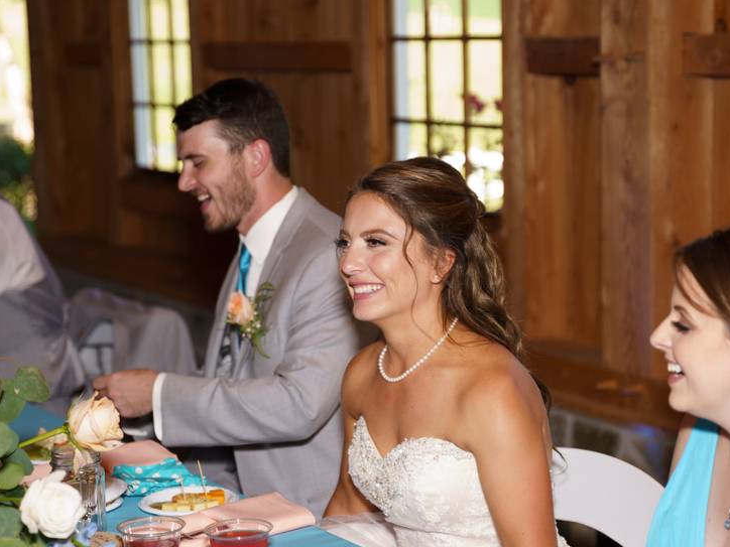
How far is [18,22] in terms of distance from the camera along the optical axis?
2007 cm

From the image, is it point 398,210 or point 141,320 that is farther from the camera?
point 141,320

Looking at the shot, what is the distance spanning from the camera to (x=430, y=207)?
2.50 meters

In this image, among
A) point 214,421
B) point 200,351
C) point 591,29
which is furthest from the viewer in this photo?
point 200,351

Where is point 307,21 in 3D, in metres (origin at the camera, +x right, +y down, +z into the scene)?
(-0.27, -1.17, 5.98)

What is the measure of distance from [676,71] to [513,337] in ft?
6.02

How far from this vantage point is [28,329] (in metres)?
4.00

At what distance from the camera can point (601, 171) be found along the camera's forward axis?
4.39m

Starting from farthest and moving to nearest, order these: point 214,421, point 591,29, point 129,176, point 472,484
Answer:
point 129,176, point 591,29, point 214,421, point 472,484

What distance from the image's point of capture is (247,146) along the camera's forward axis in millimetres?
3335

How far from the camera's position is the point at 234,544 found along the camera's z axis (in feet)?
6.56

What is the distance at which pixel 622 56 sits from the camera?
415 cm

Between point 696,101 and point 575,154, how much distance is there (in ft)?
2.21

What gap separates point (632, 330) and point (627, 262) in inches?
8.9

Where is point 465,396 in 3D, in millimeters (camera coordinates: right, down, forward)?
(188, 231, 2423)

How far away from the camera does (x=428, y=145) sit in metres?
5.48

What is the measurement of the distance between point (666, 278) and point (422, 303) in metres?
1.87

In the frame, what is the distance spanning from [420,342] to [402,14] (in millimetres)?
3226

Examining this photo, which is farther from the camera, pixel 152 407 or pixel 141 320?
pixel 141 320

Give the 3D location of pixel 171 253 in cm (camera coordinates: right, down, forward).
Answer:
(-110, -11, 732)

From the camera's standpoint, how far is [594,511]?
8.40ft

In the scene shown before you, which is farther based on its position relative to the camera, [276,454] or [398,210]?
[276,454]

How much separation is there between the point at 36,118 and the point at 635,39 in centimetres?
517
